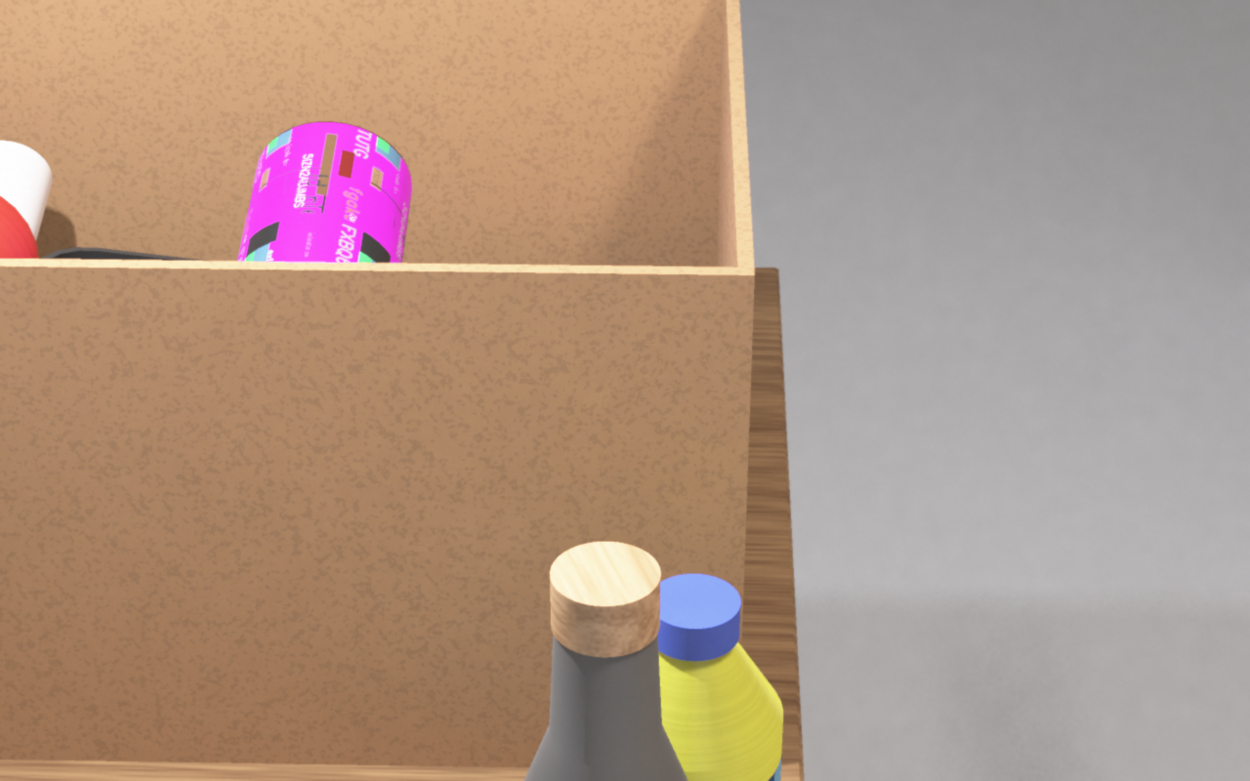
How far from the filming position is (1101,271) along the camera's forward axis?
2910 millimetres

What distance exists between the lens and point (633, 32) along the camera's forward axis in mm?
1072

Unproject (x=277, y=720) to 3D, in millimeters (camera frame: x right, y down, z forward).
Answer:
(-135, 128, 908)

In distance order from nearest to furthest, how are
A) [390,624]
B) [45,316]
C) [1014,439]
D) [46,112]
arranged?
[45,316]
[390,624]
[46,112]
[1014,439]

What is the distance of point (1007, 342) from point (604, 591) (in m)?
2.184

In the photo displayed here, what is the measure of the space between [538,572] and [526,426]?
0.210 ft

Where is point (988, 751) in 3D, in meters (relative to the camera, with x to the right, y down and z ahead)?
(0.330, 0.327, 2.121)

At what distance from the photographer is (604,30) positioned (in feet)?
3.518

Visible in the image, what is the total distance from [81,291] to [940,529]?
170.3cm

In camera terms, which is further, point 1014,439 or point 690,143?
point 1014,439

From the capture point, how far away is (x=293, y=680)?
0.898 meters

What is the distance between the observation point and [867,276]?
289.8 centimetres

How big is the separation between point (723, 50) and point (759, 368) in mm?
186

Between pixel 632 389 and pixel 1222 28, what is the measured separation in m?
2.959

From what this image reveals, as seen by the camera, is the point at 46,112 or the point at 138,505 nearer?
the point at 138,505

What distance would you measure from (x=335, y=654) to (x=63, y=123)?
34.6cm

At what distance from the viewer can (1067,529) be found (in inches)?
95.49

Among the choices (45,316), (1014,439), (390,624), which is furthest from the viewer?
(1014,439)

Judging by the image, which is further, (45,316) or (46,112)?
(46,112)

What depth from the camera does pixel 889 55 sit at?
3496mm

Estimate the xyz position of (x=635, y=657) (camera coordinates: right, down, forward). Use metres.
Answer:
(0.003, 0.072, 0.633)

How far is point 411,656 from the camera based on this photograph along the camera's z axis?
890 mm

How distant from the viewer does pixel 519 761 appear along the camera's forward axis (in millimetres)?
916
